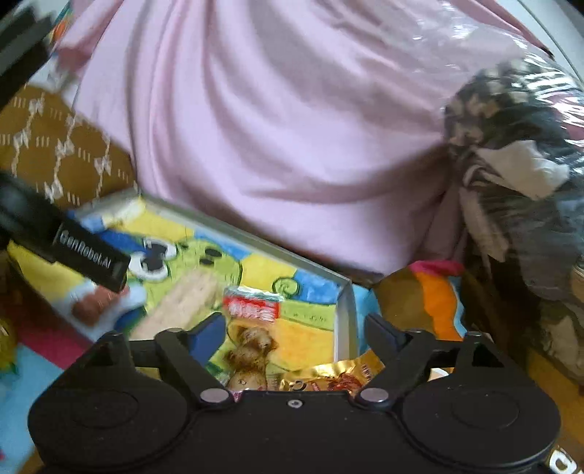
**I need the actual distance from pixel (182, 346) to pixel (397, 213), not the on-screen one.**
442 mm

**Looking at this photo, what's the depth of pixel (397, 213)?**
452 mm

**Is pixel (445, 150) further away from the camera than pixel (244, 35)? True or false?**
True

